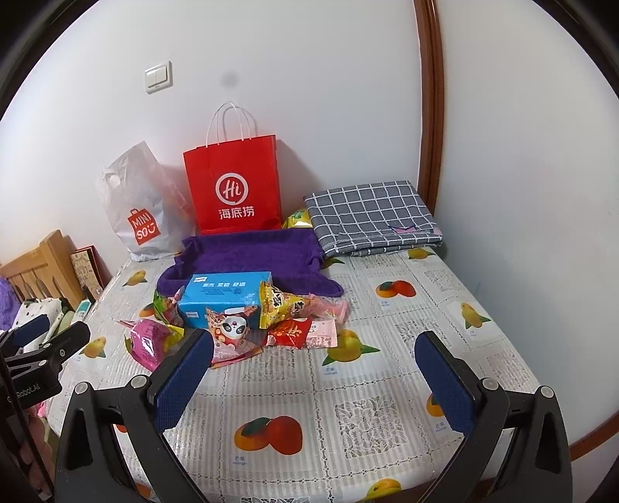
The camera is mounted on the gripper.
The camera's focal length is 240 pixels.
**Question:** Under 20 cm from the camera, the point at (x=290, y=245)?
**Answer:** No

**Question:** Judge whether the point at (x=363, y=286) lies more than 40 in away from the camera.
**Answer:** No

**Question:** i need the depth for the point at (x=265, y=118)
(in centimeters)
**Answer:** Its depth is about 55.3 cm.

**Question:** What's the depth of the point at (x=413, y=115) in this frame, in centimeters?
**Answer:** The point at (x=413, y=115) sits about 58.2 cm away.

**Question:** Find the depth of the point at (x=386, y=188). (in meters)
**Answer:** Somewhere near 0.661 m.

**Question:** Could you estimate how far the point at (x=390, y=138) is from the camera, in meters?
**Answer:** Depth: 0.622 m.

